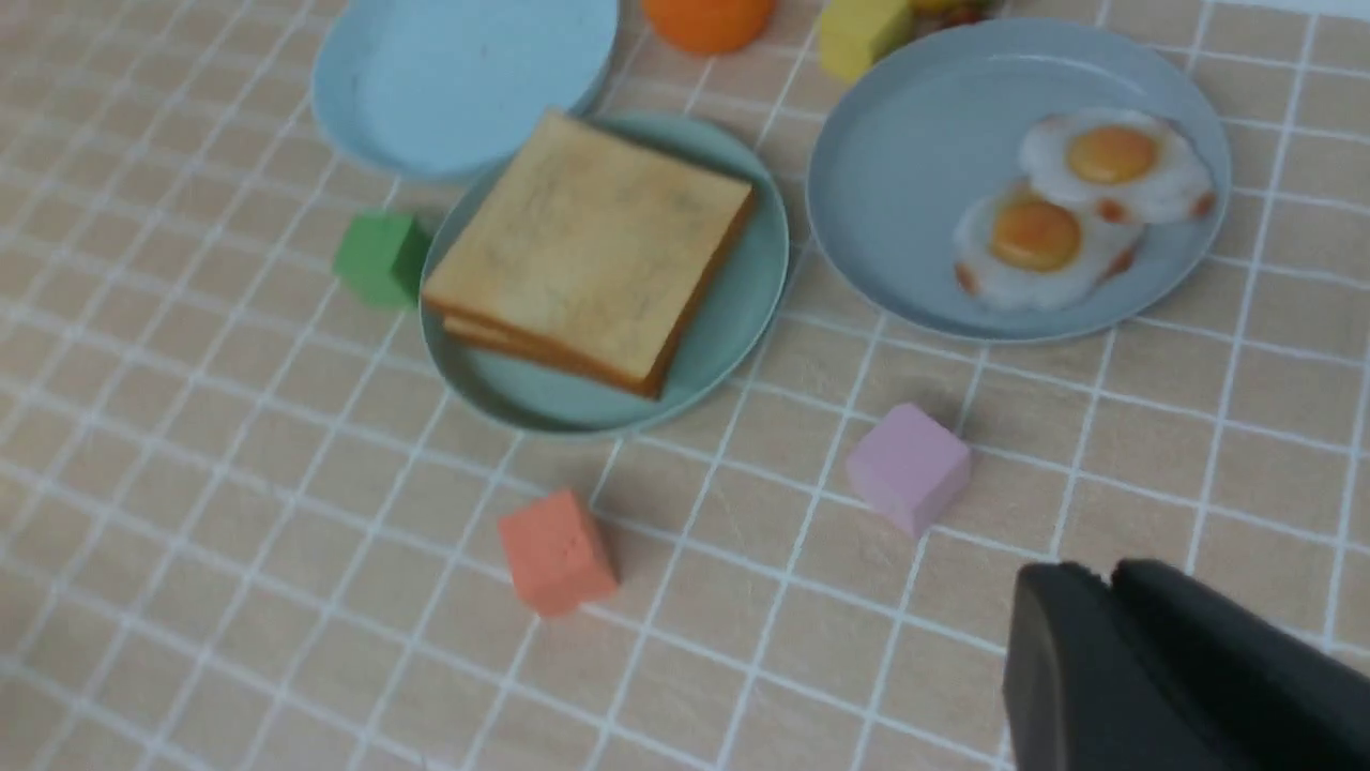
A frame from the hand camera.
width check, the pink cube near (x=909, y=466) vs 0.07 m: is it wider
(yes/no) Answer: no
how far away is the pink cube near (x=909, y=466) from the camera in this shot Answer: around 37.8 cm
